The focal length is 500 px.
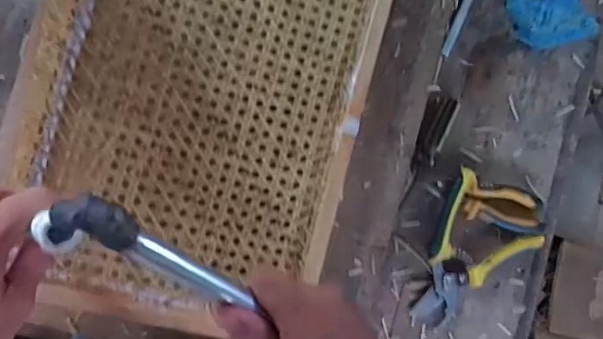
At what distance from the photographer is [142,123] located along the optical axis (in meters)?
0.470

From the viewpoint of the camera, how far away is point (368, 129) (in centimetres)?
52.7

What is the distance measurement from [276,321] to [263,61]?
0.854ft

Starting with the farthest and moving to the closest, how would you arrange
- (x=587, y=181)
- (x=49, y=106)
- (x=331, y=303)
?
(x=587, y=181) → (x=49, y=106) → (x=331, y=303)

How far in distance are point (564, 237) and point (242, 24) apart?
3.955ft

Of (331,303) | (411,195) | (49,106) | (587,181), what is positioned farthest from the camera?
(587,181)

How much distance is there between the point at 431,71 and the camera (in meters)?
0.591

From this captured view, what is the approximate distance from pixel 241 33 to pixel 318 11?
0.080 metres

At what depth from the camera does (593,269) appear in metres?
1.366

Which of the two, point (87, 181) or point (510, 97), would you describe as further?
point (510, 97)

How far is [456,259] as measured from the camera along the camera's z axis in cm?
60.3

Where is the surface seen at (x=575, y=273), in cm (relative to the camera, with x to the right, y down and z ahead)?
(76.6, 29.1, 137.5)

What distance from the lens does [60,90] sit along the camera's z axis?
0.455m

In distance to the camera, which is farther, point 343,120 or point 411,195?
point 411,195

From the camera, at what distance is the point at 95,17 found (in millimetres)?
463

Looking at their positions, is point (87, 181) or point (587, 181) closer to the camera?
point (87, 181)

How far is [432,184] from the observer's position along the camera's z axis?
1.967 feet

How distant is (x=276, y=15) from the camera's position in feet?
1.615

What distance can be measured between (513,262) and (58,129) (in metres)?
0.535

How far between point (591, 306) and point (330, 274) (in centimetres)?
126.0

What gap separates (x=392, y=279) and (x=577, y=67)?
35.0cm

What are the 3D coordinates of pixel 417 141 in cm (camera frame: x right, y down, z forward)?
(13.7, -3.3, 59.0)

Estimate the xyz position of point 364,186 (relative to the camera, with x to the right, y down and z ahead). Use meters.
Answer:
(0.067, 0.018, 0.527)
